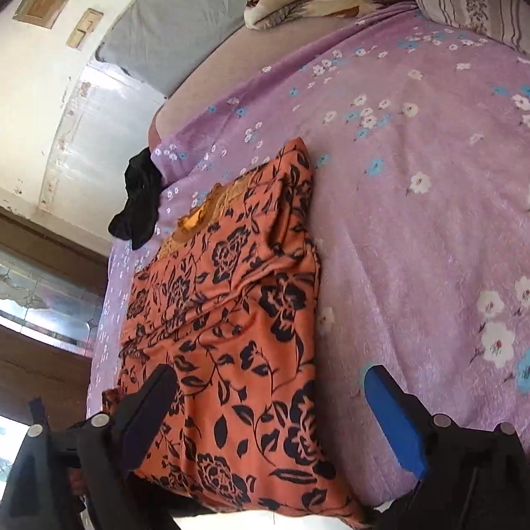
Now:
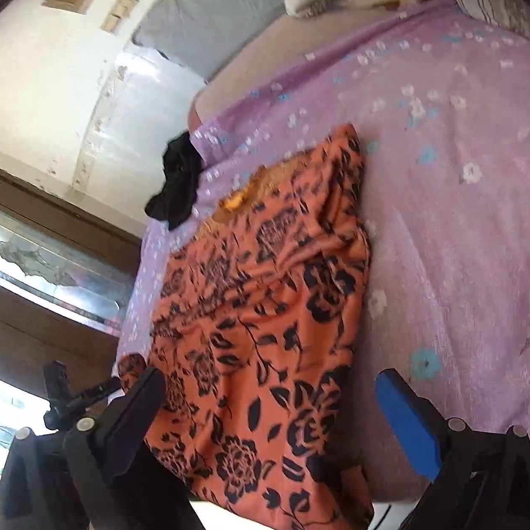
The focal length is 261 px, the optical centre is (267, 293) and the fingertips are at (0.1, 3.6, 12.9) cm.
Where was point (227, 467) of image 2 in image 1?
[208, 483]
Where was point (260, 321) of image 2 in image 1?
[219, 342]
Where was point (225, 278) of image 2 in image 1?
[185, 299]
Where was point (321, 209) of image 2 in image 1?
[270, 230]
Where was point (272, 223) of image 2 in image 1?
[226, 244]
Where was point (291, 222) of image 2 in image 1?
[243, 243]
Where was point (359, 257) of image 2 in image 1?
[309, 270]
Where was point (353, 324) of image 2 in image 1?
[310, 341]
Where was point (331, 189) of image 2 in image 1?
[280, 208]
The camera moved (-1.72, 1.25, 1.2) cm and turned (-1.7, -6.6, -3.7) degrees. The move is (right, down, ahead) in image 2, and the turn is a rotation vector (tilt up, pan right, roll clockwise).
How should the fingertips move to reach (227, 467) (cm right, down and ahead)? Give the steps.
Match in image 1: (208, 483)
Lens distortion: too large to triangulate
Estimated depth ~ 21.3 cm
Right of the camera ~ -3.9 cm
Down from the camera ~ 17.2 cm
Offset = (right, down, depth) - fingertips = (-3.9, 17.2, 21.3) - (0.1, 3.6, 12.9) = (-4.0, 13.6, 8.4) cm
Between the fingers? no
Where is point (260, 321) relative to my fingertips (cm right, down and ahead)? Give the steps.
Match in image 1: (219, 342)
Lens distortion: too large to triangulate
Estimated depth ~ 26.4 cm
Right of the camera = (x - centre x) * depth / focal length = (260 - 267) * 26.4 / 261 = -0.7 cm
Down from the camera = (y - centre y) * depth / focal length = (321 - 293) * 26.4 / 261 = 2.8 cm
Offset = (right, down, depth) - fingertips = (-0.7, 2.8, 26.4) - (0.1, 3.6, 12.9) = (-0.8, -0.8, 13.5) cm
Between the fingers? no
